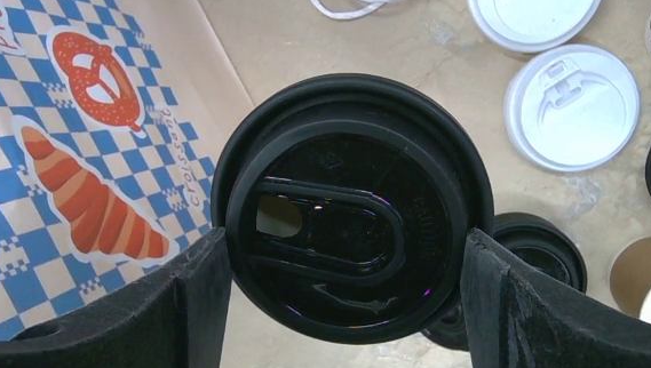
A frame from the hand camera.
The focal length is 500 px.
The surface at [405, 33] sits 36.8 centimetres from the camera.
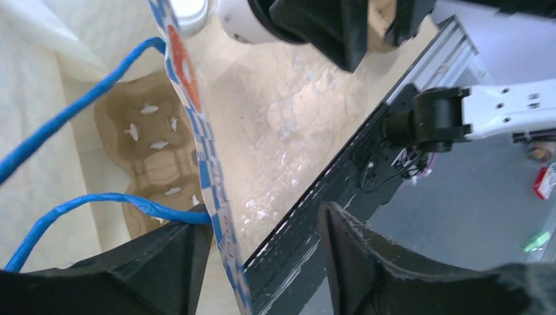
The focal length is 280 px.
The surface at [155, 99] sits 36.2 centimetres from the camera.
